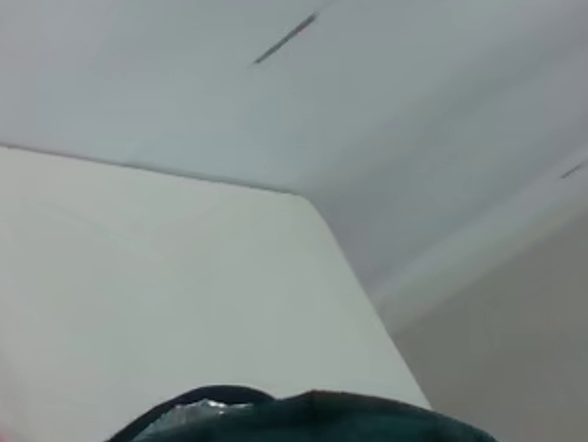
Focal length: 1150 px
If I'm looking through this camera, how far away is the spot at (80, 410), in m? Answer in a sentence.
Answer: The camera sees the spot at (80, 410) at a depth of 0.530m.
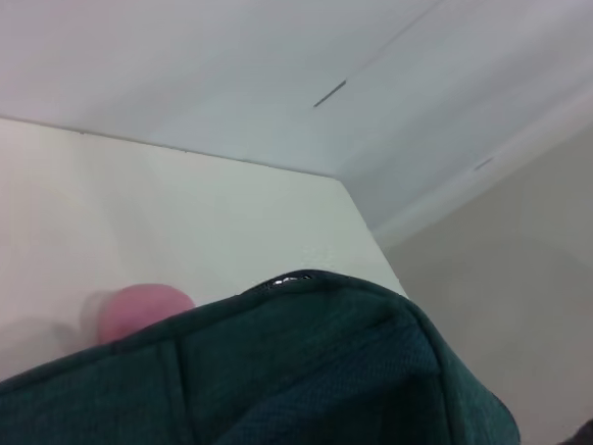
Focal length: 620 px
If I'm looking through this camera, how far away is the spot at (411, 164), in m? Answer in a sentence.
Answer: The camera sees the spot at (411, 164) at a depth of 1.014m.
